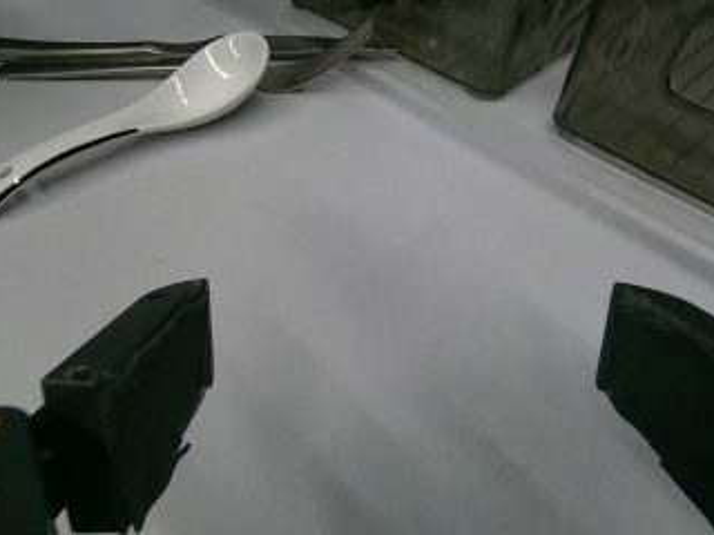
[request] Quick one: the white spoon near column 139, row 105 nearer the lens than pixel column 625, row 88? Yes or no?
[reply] no
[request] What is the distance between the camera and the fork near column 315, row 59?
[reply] about 0.229 m
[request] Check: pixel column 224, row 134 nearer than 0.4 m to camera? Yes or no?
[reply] yes
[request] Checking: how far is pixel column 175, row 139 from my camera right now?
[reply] about 0.207 m
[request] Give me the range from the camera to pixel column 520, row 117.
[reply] about 0.209 m
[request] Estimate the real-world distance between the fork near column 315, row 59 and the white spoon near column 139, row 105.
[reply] about 0.082 m
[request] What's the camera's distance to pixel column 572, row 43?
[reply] about 0.236 m
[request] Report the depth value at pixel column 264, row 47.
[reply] about 0.209 m
